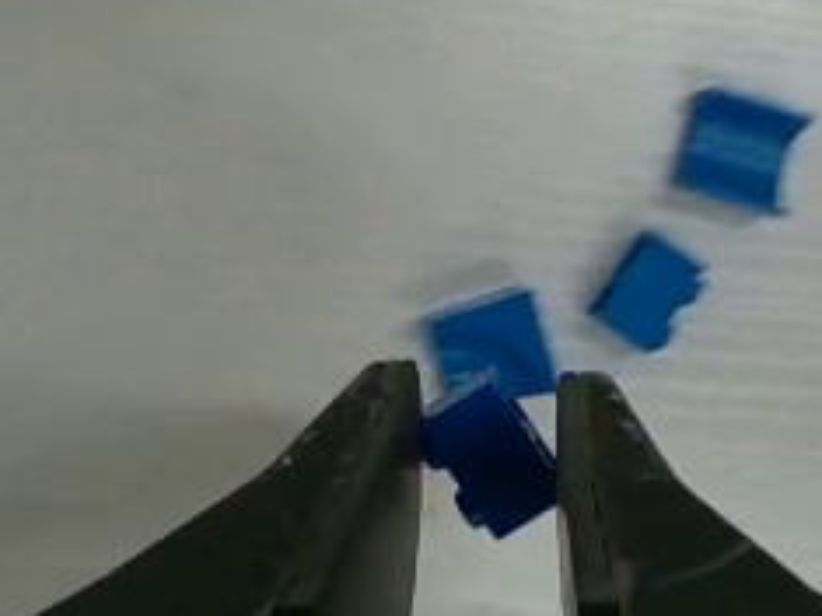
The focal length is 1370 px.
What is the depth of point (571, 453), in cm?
11.7
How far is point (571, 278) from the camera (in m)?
0.20
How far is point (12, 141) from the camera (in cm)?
18.8
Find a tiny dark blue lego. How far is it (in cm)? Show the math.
Pixel: (739, 134)
Edge pixels: (725, 200), (753, 99)
Size in pixels = √((753 − 725)² + (200 − 99)²) = 105 px
Actual size ≈ 1.6 cm
Distance = focal length × actual size ÷ size in pixels = 1370 × 1.6 ÷ 105 = 20.9 cm
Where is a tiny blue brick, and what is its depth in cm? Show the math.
Pixel: (480, 439)
Edge pixels: (448, 397), (533, 521)
Size in pixels = √((533 − 448)² + (521 − 397)²) = 150 px
Actual size ≈ 1.7 cm
Distance = focal length × actual size ÷ size in pixels = 1370 × 1.7 ÷ 150 = 15.5 cm
